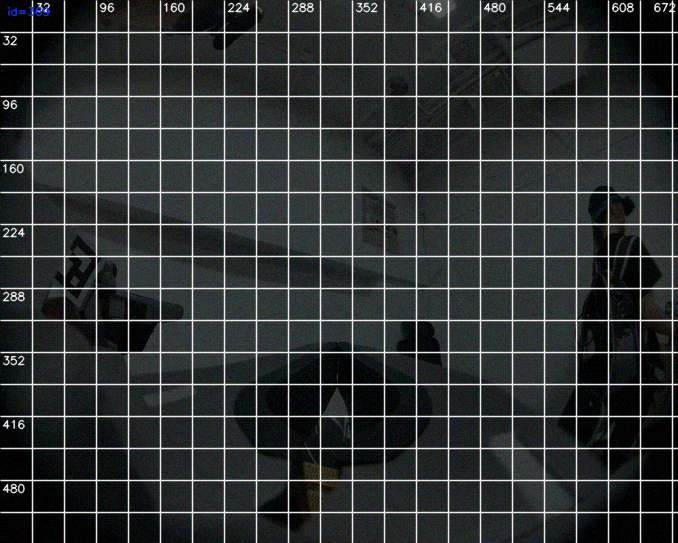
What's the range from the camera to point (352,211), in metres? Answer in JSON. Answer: {"estimate_m": 1.108}
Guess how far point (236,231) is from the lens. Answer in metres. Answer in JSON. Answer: {"estimate_m": 0.654}
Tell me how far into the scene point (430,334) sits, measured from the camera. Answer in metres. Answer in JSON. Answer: {"estimate_m": 1.135}
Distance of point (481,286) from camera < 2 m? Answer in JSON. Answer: {"estimate": true}
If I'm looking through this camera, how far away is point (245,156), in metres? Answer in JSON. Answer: {"estimate_m": 0.756}
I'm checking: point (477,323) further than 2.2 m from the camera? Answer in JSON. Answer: {"estimate": false}
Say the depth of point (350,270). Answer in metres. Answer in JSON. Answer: {"estimate_m": 1.073}
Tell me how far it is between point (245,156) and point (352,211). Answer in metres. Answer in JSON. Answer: {"estimate_m": 0.778}
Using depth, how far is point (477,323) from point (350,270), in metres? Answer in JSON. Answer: {"estimate_m": 1.159}
